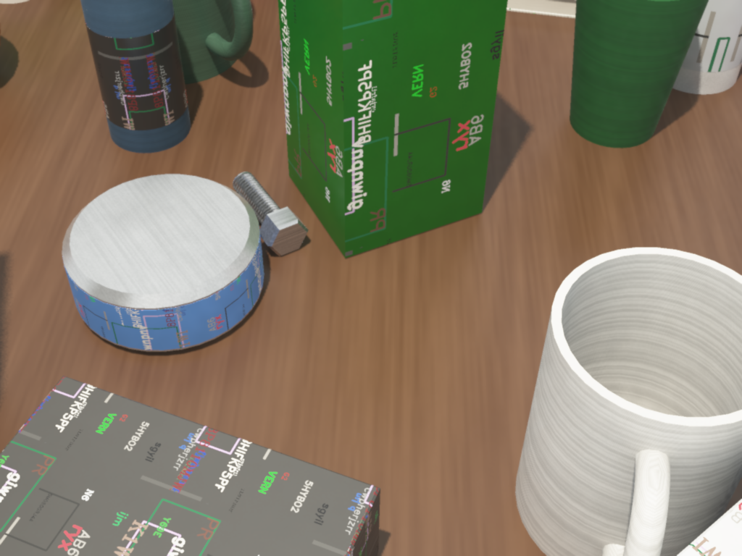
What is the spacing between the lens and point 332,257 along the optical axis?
1.515ft

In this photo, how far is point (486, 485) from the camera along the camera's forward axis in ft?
1.227

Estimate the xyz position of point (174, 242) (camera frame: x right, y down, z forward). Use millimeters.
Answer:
(-84, -15, 417)

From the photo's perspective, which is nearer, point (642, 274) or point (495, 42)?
point (642, 274)

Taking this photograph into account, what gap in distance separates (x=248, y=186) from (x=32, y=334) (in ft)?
0.402

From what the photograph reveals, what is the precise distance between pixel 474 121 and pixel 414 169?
3.4 cm

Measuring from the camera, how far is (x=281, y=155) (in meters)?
0.516

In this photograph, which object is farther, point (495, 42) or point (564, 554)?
point (495, 42)

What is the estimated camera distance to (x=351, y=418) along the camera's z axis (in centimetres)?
39.6

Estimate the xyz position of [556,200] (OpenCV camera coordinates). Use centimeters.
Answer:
(9.4, -3.9, 49.2)

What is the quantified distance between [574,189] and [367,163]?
12.8cm

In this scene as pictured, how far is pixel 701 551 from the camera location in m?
0.268

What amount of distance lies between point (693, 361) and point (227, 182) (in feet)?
0.833

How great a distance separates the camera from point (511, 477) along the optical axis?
0.377 meters

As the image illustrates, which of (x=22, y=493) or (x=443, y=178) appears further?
(x=443, y=178)

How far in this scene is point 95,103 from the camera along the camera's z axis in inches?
21.53

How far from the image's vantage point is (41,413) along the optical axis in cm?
34.2
